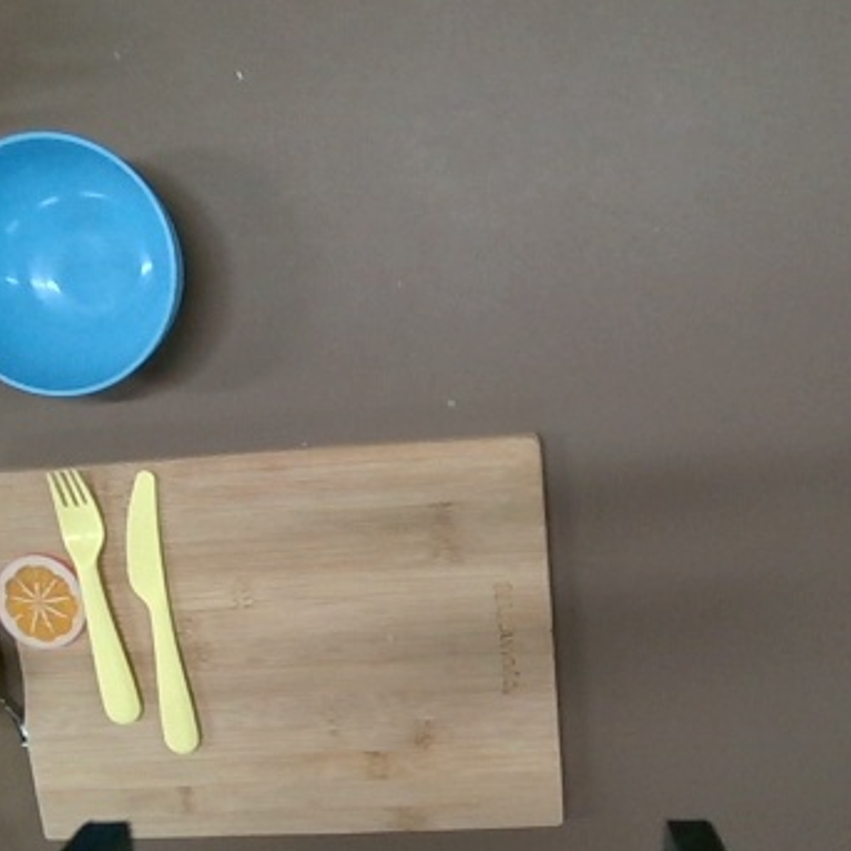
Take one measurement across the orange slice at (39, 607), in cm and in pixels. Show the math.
Physical size ≈ 5.7 cm
Opposite edges: (39, 556), (39, 648)
Size in the image = 648 − 556 = 92 px
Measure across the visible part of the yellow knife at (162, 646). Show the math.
Physical size ≈ 16.6 cm
Opposite edges: (134, 485), (181, 752)
Size in the image = √((181 − 134)² + (752 − 485)²) = 271 px
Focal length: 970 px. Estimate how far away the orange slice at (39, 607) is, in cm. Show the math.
Depth = focal length × physical size / size in the image = 970 × 5.7 / 92 = 60.1 cm
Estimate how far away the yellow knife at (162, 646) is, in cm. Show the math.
Depth = focal length × physical size / size in the image = 970 × 16.6 / 271 = 59.4 cm
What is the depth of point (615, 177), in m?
0.522
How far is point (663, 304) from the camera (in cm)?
53.2
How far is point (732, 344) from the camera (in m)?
0.532
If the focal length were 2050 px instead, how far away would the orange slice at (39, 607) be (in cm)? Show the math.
Depth = focal length × physical size / size in the image = 2050 × 5.7 / 92 = 127.0 cm
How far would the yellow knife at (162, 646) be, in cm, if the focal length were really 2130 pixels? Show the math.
Depth = focal length × physical size / size in the image = 2130 × 16.6 / 271 = 130.5 cm
